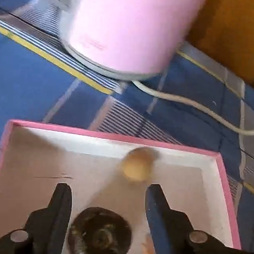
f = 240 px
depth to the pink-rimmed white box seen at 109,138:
0.18 m
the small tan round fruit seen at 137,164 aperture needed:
0.03 m
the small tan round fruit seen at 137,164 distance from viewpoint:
0.19 m
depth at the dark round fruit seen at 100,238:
0.14 m
